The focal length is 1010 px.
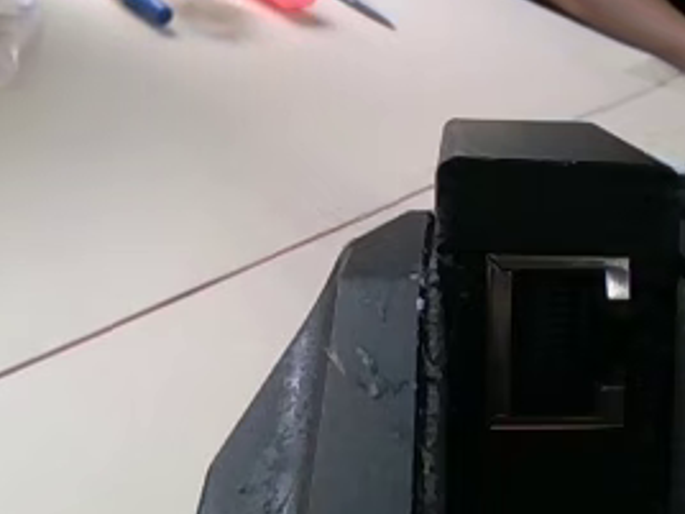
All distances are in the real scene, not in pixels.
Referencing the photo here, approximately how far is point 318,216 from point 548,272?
0.926 ft

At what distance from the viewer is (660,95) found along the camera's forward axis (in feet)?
2.063

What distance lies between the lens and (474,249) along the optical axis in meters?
0.081

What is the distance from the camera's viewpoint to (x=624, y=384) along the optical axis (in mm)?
80

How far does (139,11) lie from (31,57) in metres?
0.090

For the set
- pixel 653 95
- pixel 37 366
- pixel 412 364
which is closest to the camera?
pixel 412 364

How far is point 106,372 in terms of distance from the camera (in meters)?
0.266

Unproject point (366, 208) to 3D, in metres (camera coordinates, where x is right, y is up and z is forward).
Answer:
(0.009, 0.018, 0.376)

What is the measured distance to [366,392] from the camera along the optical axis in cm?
7.1

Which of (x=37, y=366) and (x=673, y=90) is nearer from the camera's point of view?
(x=37, y=366)

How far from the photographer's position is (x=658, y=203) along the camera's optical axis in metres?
0.080

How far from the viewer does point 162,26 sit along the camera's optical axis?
48.2 centimetres

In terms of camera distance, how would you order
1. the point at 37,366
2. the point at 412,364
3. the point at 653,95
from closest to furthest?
the point at 412,364, the point at 37,366, the point at 653,95

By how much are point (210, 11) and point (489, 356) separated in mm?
464

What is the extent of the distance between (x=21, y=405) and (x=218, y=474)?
0.193 m

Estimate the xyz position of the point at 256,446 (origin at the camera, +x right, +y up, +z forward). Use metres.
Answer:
(-0.006, -0.013, 0.072)

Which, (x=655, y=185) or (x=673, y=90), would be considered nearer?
(x=655, y=185)

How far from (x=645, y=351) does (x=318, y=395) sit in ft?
0.090

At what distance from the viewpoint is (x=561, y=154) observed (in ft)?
0.275

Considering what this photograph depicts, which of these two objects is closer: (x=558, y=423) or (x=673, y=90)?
(x=558, y=423)

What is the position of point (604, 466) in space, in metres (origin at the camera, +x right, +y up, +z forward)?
(0.021, -0.017, 0.080)

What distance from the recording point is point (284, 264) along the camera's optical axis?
0.329 m

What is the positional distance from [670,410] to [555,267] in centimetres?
1.5
